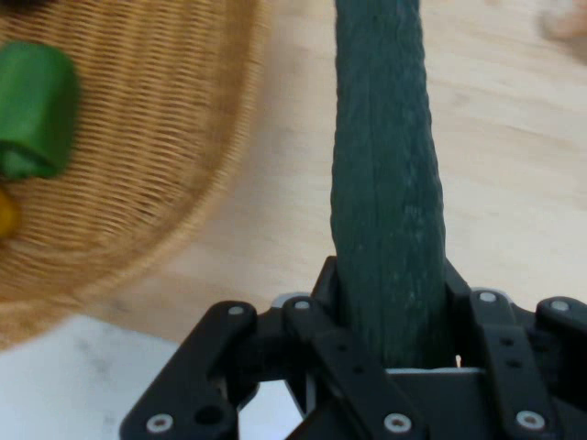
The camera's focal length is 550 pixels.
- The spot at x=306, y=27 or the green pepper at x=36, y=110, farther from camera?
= spot at x=306, y=27
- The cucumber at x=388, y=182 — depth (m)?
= 0.166
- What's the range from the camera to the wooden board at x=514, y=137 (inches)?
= 15.8
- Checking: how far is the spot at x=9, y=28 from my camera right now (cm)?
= 43.1
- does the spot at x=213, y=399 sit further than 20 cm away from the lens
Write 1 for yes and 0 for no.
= 0
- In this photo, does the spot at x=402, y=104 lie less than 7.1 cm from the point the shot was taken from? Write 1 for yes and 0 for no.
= 0
